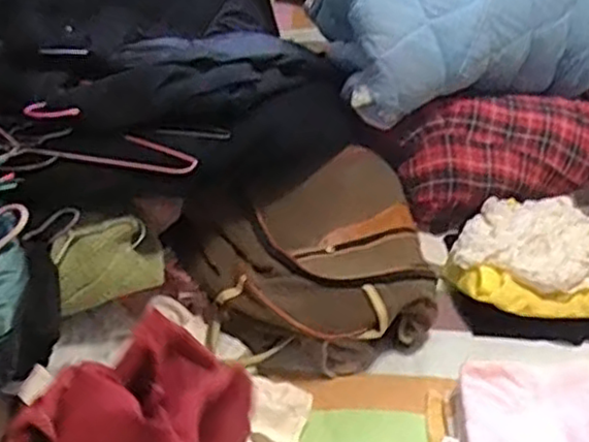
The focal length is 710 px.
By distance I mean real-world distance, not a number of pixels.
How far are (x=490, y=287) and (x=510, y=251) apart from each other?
9.0 cm

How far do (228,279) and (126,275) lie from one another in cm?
19.0

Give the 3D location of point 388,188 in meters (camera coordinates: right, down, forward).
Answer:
(0.179, -0.061, 1.351)

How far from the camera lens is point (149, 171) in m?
1.00

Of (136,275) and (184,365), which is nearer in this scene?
(184,365)

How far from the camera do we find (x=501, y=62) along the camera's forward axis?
153.6cm

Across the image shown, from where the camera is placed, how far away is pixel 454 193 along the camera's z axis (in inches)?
55.28

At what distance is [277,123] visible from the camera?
120.3 centimetres

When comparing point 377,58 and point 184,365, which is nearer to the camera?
point 184,365

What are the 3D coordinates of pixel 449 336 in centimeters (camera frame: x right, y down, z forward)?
(26.1, 19.4, 117.8)

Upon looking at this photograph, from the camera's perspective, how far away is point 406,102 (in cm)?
142.0

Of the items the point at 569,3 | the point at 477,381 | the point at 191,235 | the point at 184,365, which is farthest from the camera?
the point at 569,3

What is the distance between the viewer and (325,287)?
1098 mm

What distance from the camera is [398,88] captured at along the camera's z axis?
138.9 centimetres

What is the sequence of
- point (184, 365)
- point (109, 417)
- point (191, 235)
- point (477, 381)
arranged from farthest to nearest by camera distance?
point (191, 235), point (477, 381), point (184, 365), point (109, 417)

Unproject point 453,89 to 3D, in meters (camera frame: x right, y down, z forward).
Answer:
(0.330, -0.272, 1.482)

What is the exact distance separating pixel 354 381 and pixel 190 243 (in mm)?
388

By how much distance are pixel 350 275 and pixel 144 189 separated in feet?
1.11

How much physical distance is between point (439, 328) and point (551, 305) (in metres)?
0.19

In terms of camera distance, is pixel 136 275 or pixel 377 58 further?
pixel 377 58

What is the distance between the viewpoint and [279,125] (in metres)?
1.21

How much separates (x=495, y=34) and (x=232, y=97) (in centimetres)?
63.1

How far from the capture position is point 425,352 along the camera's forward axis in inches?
44.82
